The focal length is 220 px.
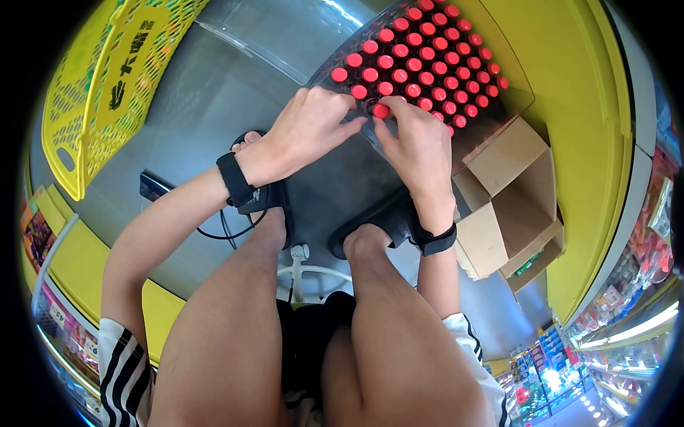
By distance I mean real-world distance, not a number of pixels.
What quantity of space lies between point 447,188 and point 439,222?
4.5 cm

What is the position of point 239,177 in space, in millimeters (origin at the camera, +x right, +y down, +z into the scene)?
(-122, -47, 207)

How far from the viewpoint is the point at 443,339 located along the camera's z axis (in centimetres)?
17.2

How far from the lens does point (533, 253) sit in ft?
1.361

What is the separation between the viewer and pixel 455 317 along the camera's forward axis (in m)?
0.304

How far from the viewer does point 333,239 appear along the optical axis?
1.794 feet

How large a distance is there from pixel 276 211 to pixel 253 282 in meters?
0.201

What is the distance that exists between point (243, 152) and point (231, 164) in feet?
0.069

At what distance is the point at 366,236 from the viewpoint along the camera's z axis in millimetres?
454

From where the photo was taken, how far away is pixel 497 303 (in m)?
1.917

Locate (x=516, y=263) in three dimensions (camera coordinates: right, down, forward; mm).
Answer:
(410, 104, 434)

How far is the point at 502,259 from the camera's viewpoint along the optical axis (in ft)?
1.291

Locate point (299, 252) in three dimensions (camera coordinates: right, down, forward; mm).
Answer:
(-135, 76, 534)

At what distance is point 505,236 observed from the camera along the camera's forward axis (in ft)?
1.350

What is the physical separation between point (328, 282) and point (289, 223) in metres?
0.359

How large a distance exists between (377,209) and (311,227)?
17.3cm

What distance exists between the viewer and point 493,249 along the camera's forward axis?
36.7 cm
